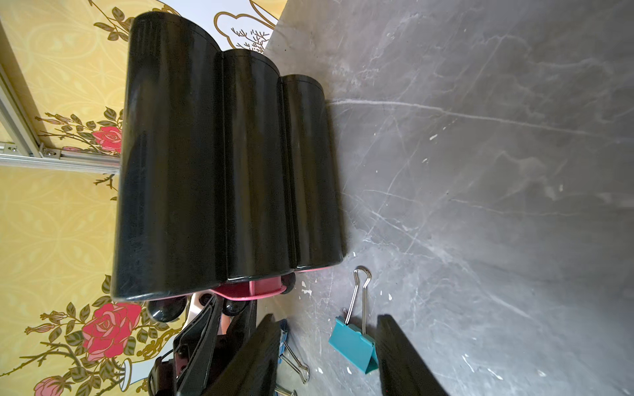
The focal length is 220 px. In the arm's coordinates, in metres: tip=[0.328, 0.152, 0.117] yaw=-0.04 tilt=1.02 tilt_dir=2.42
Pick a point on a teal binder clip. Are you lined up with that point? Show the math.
Teal binder clip: at (351, 341)
Going straight down, the gripper lands at: (444, 284)
Offset right in the picture ≈ -0.084 m
Offset up in the picture ≈ -0.065 m
Picture right, in the arm's axes = (cos(yaw), sin(yaw)) = (cos(-0.04), sin(-0.04)) = (0.999, -0.040)
Picture up, in the arm's axes = (-sin(yaw), cos(yaw)) = (0.040, 0.999)
Move = offset right × picture right + offset up × picture up = -0.084 × (0.999, -0.040) + (-0.065) × (0.040, 0.999) = (-0.087, -0.062) m
Goal = tip + move = (0.328, 0.152) + (-0.087, -0.062) = (0.241, 0.090) m
Distance to move = √((-0.087)² + (-0.062)²) = 0.107 m
Lined up (within 0.02 m)? 0.107 ≥ 0.02, so no
